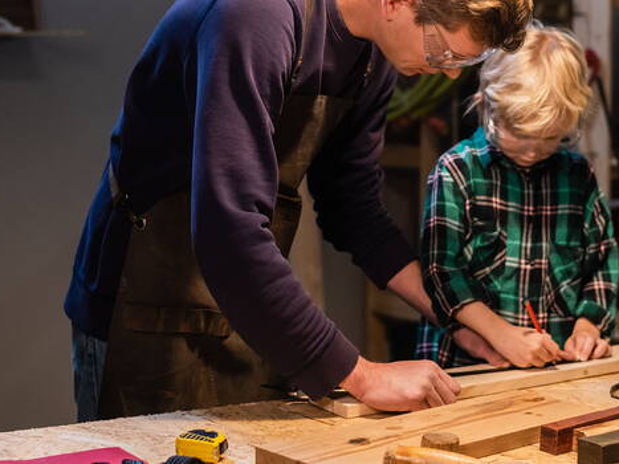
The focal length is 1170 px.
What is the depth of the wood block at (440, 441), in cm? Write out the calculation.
Edges: (421, 437), (460, 443)
Physical size: about 5.5 cm
Size in the image = sqrt((460 - 421)^2 + (443 - 437)^2) = 39 px
Depth = focal length * physical size / size in the image = 1170 * 5.5 / 39 = 165.0 cm
